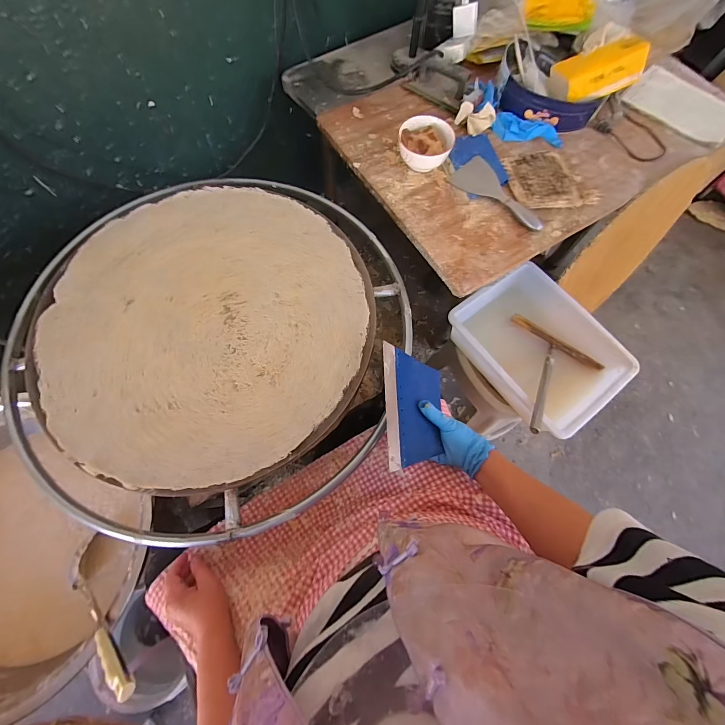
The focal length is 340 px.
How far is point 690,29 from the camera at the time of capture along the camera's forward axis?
119.6 centimetres

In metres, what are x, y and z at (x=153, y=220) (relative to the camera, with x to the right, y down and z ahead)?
(-0.406, -0.275, 0.656)

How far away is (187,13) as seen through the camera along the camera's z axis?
72.4 cm

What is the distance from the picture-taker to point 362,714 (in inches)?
8.79

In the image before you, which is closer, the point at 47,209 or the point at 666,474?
the point at 47,209

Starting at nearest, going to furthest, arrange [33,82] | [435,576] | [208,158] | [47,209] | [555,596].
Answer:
[555,596] → [435,576] → [33,82] → [47,209] → [208,158]

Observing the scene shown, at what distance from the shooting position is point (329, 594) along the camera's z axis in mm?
351

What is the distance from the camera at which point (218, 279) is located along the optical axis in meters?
0.619

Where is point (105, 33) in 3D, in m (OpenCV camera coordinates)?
(-0.504, -0.646, 0.663)

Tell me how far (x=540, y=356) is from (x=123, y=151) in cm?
115.0

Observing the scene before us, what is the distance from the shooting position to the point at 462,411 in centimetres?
113.7

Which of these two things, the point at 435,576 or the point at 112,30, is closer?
the point at 435,576

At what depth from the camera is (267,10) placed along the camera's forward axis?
0.805 m

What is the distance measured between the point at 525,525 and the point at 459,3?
1158mm

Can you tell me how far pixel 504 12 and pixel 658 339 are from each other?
3.873ft

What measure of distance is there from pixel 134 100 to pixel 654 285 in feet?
6.064

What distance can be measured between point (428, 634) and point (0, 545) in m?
1.003

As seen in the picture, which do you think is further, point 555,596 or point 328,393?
point 328,393

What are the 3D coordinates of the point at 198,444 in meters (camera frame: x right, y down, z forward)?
(-0.252, 0.126, 0.516)

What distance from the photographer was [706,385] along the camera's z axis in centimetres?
122.5

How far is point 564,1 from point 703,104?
0.496m

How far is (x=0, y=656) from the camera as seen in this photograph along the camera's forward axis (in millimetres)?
649

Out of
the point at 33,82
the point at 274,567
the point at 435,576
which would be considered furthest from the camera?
the point at 33,82
